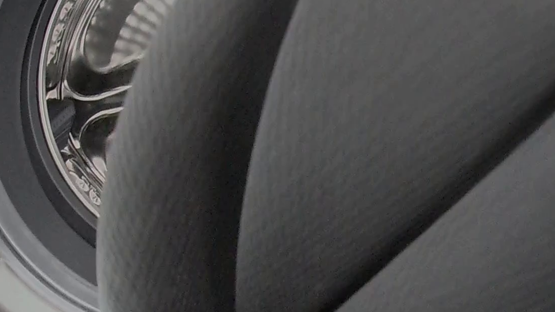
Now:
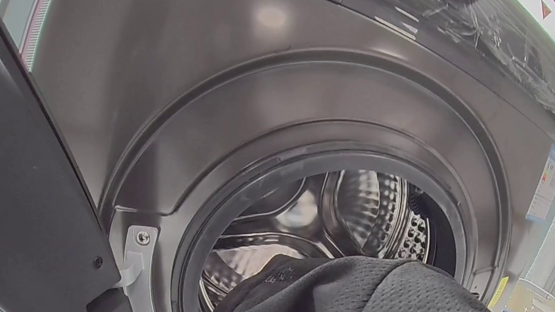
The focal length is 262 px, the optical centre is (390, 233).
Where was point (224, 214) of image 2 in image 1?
moved
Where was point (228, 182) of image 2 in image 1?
moved
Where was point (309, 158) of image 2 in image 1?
moved
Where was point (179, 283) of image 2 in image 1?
moved
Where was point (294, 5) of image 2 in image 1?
out of view
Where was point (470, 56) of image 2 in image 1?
out of view
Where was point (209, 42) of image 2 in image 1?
out of view
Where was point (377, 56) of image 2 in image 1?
out of view
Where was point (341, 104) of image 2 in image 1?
out of view
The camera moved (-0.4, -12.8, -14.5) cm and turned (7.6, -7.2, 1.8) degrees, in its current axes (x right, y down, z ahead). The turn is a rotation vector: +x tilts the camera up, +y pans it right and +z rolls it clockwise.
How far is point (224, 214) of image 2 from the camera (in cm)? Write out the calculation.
Same point in image 1: it moved, so can't triangulate
Estimated depth ≈ 16.9 cm
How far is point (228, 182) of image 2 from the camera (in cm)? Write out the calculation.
Same point in image 1: it moved, so can't triangulate
Estimated depth ≈ 16.4 cm
